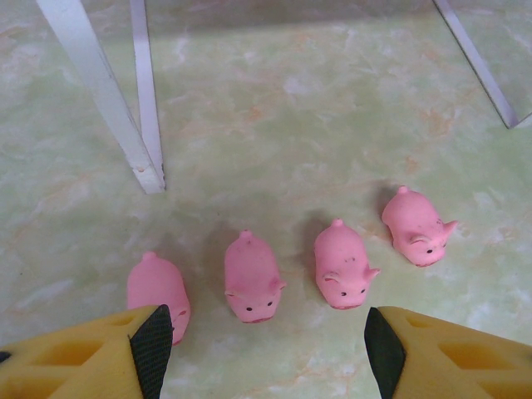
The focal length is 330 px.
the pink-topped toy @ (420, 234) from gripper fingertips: 0.132 m
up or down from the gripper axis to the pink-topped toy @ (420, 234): down
